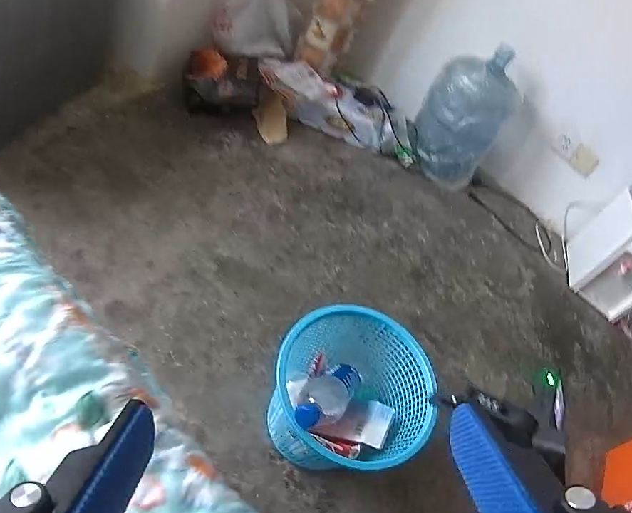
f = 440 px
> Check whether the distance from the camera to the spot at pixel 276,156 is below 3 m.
Yes.
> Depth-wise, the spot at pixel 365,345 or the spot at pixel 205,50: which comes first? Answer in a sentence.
In the comparison between the spot at pixel 365,345 and the spot at pixel 205,50, the closer to the camera is the spot at pixel 365,345.
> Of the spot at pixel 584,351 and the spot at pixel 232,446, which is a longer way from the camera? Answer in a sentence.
As for the spot at pixel 584,351 and the spot at pixel 232,446, the farther away is the spot at pixel 584,351.
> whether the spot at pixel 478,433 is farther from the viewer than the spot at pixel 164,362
No.
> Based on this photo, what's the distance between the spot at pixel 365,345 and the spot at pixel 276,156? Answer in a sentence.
The segment joining the spot at pixel 365,345 and the spot at pixel 276,156 has a length of 0.655 m.
